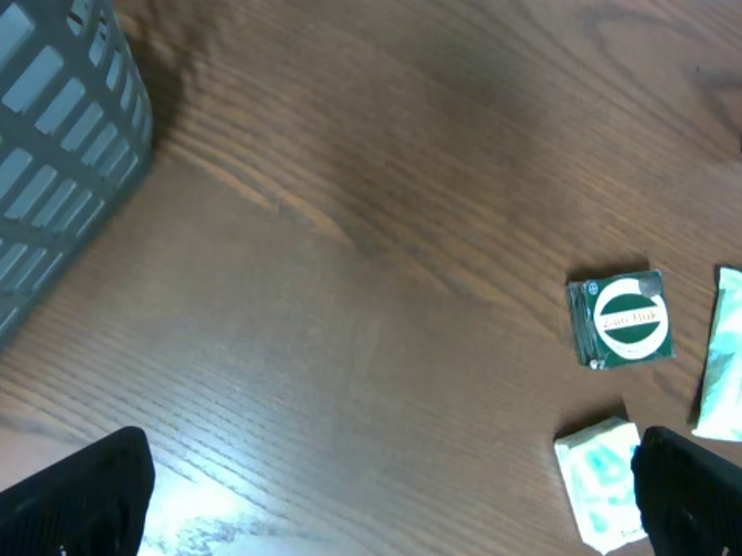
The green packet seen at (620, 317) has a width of 64 millimetres.
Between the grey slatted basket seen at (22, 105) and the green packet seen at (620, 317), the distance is 348 millimetres.
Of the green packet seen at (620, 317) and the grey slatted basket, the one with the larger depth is the green packet.
